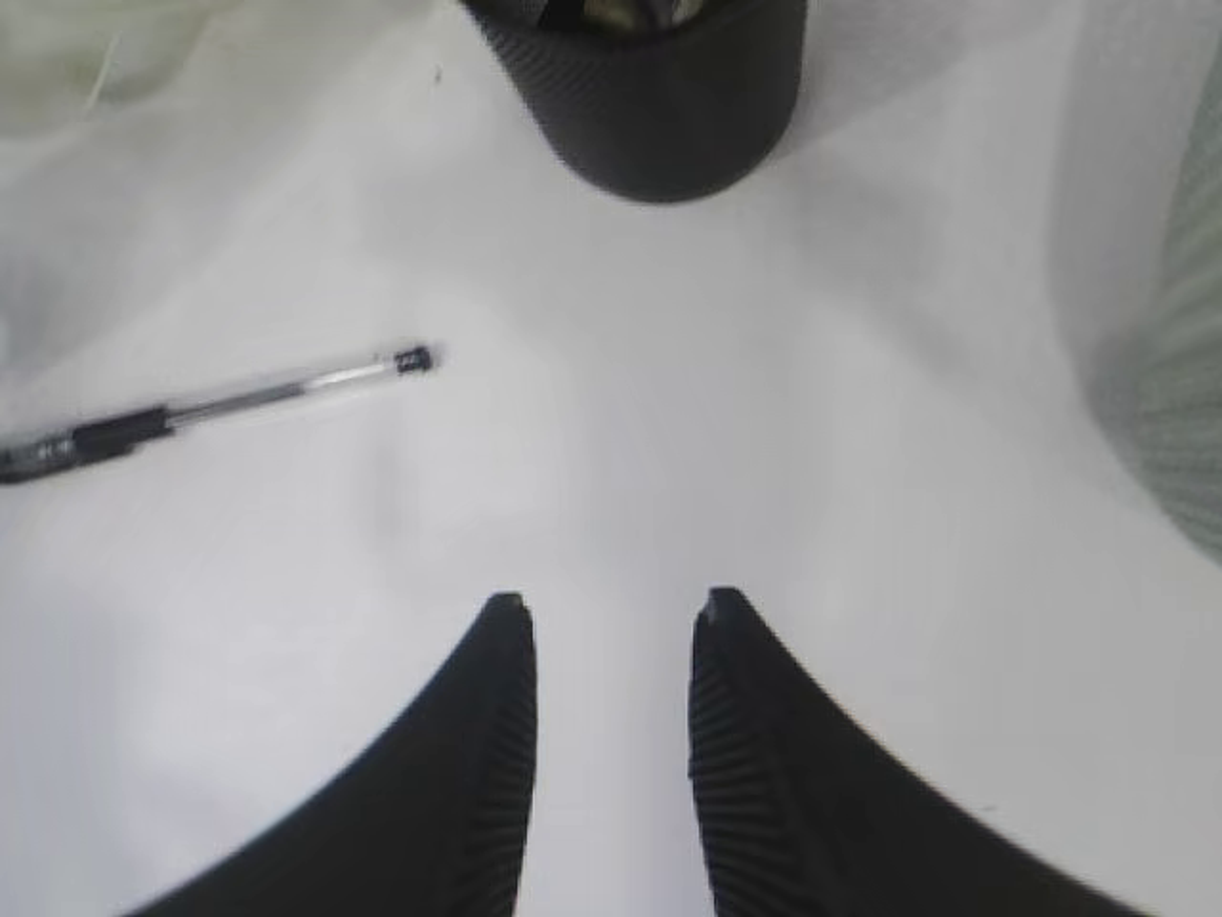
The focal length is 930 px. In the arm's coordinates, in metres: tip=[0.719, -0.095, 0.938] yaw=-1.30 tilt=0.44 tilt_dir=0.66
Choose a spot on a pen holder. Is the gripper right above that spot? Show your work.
Pen holder: at (657, 86)
Spot straight below the gripper: (686, 502)
Error right in the picture ≈ 0.000 m
Error up in the picture ≈ 0.091 m
Picture right, in the arm's axes = (cos(yaw), sin(yaw)) = (cos(-1.30), sin(-1.30)) = (0.267, -0.964)
Picture up, in the arm's axes = (-sin(yaw), cos(yaw)) = (0.964, 0.267)
Move = error right · picture right + error up · picture up = 0.000 · (0.267, -0.964) + 0.091 · (0.964, 0.267) = (0.088, 0.024) m
Target = tip + move = (0.719, -0.095) + (0.088, 0.024) = (0.807, -0.071) m
Distance to move = √(0.088² + 0.024²) = 0.091 m
Lined up (within 0.02 m)? 0.091 ≥ 0.02, so no
